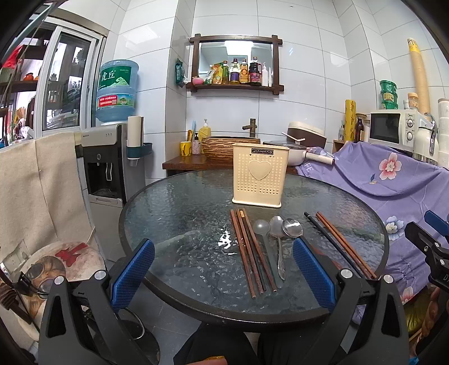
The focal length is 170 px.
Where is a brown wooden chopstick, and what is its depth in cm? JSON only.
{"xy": [233, 214], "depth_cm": 39.2}
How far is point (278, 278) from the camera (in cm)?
21.6
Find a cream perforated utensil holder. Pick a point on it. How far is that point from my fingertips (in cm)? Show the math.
Where the fingertips would meet: at (223, 233), depth ≈ 13.1 cm
Cream perforated utensil holder: at (259, 165), depth ≈ 41.6 cm
Ahead = object depth - fingertip depth = 41.6 - 13.1 = 28.5 cm
Right of the fingertips ≈ 8.8 cm
Down from the fingertips ≈ -9.2 cm
Straight-line distance = √(ahead² + right² + down²) = √(28.5² + 8.8² + (-9.2)²) = 31.2 cm
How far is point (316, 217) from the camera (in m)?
0.39
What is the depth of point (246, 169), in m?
0.43
